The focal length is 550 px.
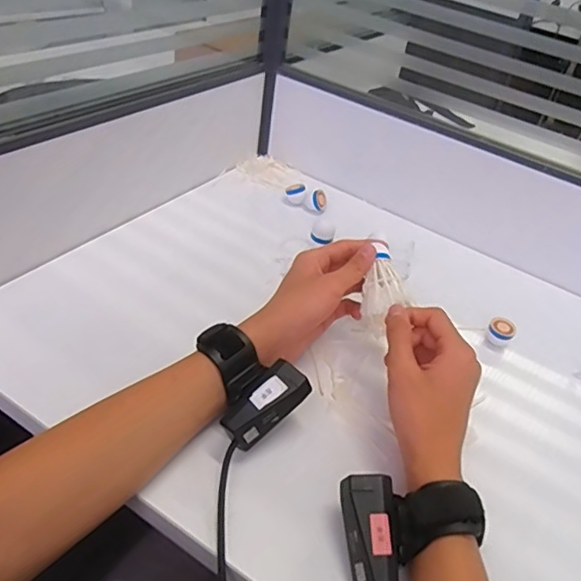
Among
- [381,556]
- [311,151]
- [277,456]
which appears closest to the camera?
[381,556]

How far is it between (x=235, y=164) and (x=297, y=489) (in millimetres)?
495

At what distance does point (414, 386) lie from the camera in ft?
1.348

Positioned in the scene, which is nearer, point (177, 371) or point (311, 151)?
point (177, 371)

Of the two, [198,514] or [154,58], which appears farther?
[154,58]

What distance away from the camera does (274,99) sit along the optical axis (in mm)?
769

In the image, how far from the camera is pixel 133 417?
386 millimetres

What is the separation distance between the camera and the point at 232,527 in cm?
38.6

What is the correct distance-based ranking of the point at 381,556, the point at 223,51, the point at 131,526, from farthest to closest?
the point at 131,526 → the point at 223,51 → the point at 381,556

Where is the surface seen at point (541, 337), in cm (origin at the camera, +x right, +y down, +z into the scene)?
(27.3, 5.2, 58.3)

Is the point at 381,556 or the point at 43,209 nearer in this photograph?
the point at 381,556

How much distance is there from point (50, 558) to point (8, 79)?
14.69 inches

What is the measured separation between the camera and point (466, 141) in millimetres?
649

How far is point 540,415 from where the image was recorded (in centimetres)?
50.6

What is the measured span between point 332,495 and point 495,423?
17.3cm

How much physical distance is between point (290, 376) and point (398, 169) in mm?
392

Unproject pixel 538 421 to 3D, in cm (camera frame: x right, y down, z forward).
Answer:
(23.0, 12.1, 49.9)

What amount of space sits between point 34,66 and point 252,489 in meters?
0.399

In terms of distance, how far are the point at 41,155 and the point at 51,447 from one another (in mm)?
282

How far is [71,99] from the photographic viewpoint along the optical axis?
20.57 inches

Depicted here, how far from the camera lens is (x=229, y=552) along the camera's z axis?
1.223ft

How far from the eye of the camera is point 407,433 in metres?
0.400

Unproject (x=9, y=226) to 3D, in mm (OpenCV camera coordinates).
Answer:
(-259, -60, 522)
